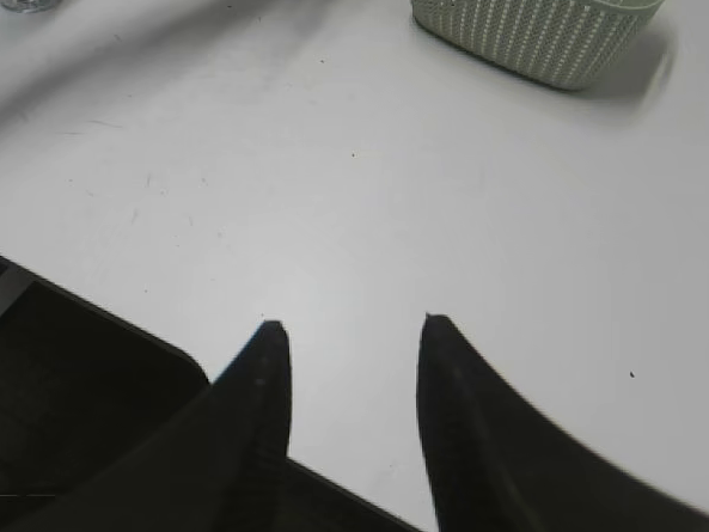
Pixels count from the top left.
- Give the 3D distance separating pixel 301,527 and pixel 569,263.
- My estimate is 0.838 meters.
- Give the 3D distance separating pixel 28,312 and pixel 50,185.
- My estimate is 0.932 meters.
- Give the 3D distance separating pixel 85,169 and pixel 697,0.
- My estimate is 0.559 meters.
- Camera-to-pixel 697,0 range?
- The depth is 0.543 meters.
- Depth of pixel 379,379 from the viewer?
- Estimated at 0.344 meters.
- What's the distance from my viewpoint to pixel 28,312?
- 1.209 meters or so.
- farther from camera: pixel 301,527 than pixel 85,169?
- Yes
